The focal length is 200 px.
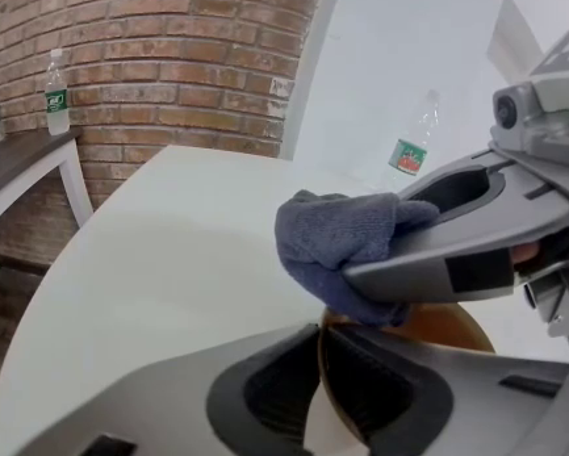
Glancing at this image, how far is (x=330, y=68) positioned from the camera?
30.0 centimetres

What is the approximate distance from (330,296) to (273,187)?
9.26 inches

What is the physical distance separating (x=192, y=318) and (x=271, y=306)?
0.191 feet

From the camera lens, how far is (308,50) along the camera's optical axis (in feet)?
1.163

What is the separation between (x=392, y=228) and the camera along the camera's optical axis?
0.218 ft

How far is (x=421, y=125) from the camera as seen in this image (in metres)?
0.281

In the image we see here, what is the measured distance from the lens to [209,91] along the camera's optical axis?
441 millimetres

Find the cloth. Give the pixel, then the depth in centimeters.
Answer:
[343,242], 7.5 centimeters

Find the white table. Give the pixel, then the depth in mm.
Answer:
(187, 250), 174 mm

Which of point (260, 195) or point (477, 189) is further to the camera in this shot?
point (260, 195)

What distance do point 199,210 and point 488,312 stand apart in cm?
39.1

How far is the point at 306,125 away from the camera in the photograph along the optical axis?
36.4 cm

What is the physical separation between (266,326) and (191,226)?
0.127 metres

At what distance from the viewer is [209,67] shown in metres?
0.405

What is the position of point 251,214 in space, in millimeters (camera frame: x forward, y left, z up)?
(235, 39, 16)

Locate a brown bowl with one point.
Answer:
(451, 326)

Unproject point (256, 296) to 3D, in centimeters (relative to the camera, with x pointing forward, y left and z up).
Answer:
(15.3, 2.3, -5.4)

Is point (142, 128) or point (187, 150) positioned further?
point (142, 128)

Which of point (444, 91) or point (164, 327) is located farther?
point (444, 91)

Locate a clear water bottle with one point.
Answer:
[414,146]

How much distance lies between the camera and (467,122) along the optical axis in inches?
14.55

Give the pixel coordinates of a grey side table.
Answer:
(7,166)
